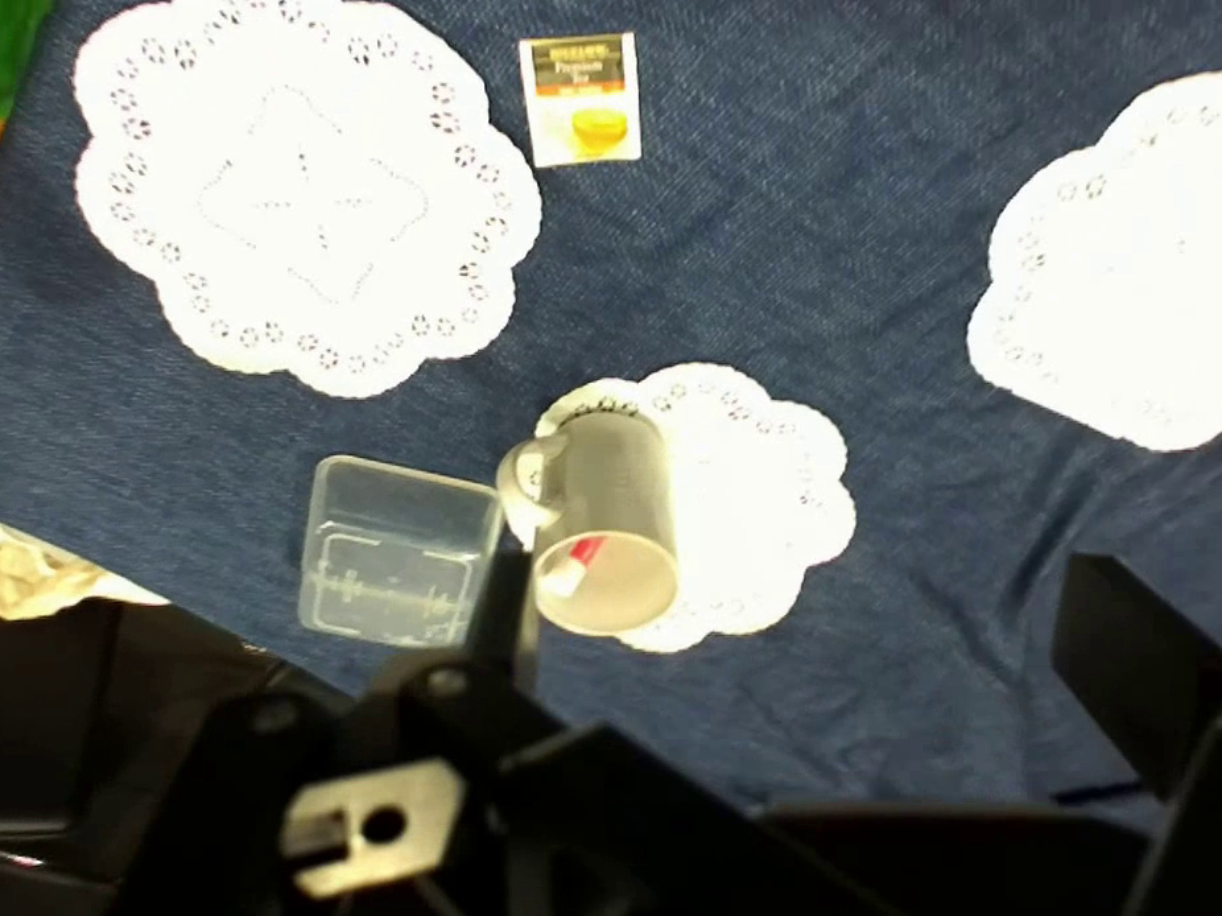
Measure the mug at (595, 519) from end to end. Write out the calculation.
Actual span ~ 13.7 cm
Endpoints: (569, 420), (626, 631)
Span in pixels = sqrt((626 - 569)**2 + (631 - 420)**2) = 219 px
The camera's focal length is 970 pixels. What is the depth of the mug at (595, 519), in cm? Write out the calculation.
Distance = focal length * actual span / span in pixels = 970 * 13.7 / 219 = 60.7 cm
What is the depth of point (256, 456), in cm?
65.2
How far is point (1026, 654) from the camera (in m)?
0.787
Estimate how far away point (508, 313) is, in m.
0.579
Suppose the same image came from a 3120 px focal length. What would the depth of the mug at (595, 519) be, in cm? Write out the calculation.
Distance = focal length * actual span / span in pixels = 3120 * 13.7 / 219 = 195.2 cm
